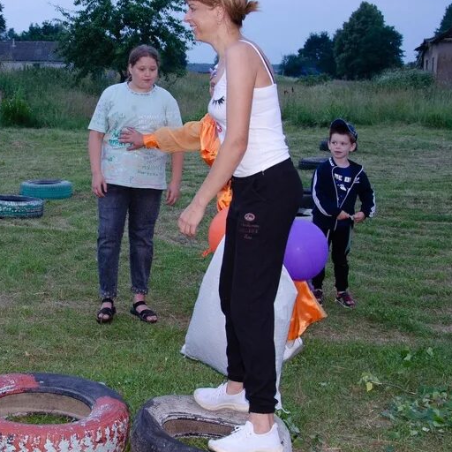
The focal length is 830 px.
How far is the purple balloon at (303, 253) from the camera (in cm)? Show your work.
Edge pixels: (305, 217), (305, 281)
Actual size ≈ 37.5 cm
Apparent size = 281 − 217 = 64 px
Depth = focal length × actual size / apparent size = 830 × 37.5 / 64 = 486.3 cm
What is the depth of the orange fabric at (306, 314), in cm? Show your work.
Edge pixels: (303, 280), (296, 339)
Actual size ≈ 34.7 cm
Apparent size = √((303 − 296)² + (339 − 280)²) = 59 px
Depth = focal length × actual size / apparent size = 830 × 34.7 / 59 = 488.2 cm
